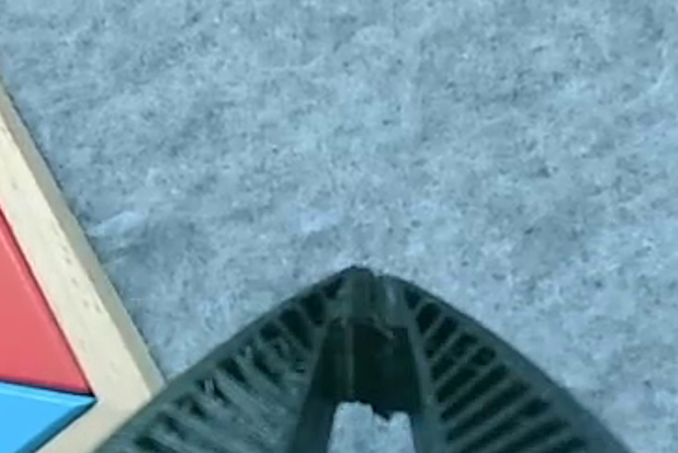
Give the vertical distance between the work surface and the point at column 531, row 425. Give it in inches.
about 2.2in
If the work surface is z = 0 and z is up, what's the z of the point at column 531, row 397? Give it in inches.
about 2.1in
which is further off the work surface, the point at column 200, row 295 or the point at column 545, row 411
the point at column 545, row 411
